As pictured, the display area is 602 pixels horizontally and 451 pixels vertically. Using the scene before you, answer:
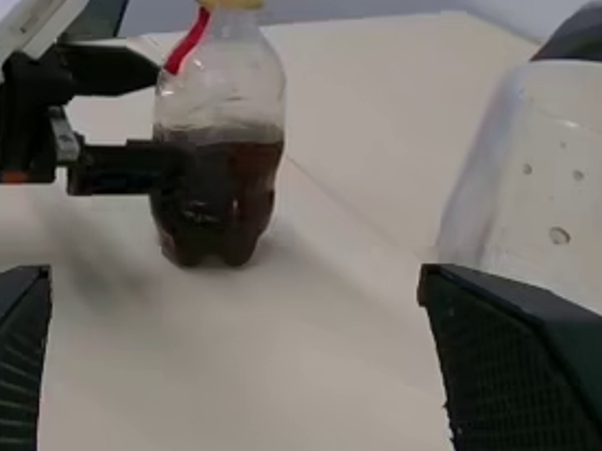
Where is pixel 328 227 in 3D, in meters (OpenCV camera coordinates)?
(0.014, 0.001, 0.487)

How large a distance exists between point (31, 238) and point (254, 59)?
5.76 inches

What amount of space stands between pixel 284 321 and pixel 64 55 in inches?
6.45

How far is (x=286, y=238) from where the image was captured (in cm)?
47.0

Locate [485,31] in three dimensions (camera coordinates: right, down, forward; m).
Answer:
(0.170, -0.183, 0.849)

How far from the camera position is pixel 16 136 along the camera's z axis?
359 millimetres

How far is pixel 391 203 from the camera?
52.3 centimetres

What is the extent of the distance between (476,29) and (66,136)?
57.0 centimetres

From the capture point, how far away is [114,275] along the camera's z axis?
41.4 cm

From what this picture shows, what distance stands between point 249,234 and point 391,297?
0.250 ft

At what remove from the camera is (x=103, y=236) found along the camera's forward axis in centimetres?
44.3

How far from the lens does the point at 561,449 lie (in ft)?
0.246

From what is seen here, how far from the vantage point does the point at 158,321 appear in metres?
0.391

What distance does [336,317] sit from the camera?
416 millimetres

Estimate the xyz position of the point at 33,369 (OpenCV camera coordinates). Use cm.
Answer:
(-2.8, 1.5, 8.7)

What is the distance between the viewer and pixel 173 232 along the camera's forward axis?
0.425m
